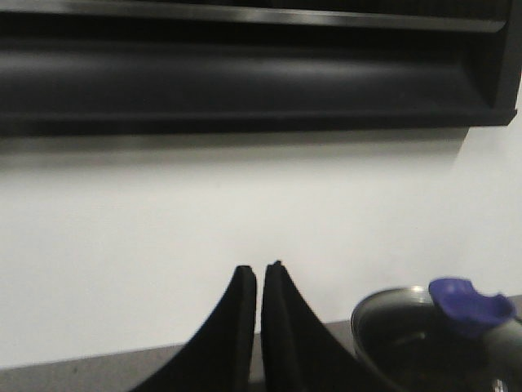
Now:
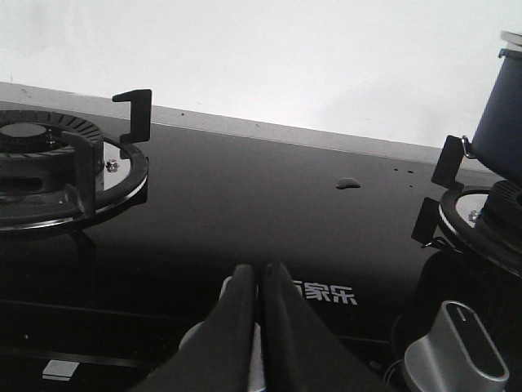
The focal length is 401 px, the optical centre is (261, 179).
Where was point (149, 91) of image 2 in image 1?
out of view
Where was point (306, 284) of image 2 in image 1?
out of view
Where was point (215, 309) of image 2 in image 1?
on the gripper
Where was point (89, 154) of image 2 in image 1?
out of view
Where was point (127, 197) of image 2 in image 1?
out of view
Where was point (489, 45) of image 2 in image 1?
[359, 232]
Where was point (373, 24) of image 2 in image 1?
[252, 241]
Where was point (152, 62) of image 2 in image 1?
[30, 331]
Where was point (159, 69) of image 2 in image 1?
[39, 335]
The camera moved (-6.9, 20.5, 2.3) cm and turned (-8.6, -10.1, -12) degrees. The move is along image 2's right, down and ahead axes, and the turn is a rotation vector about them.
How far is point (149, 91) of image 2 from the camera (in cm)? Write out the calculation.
Same point in image 1: out of view, so can't triangulate
Estimated depth ~ 35.8 cm
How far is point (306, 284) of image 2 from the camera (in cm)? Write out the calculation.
Same point in image 1: out of view, so can't triangulate
Estimated depth ~ 24.5 cm
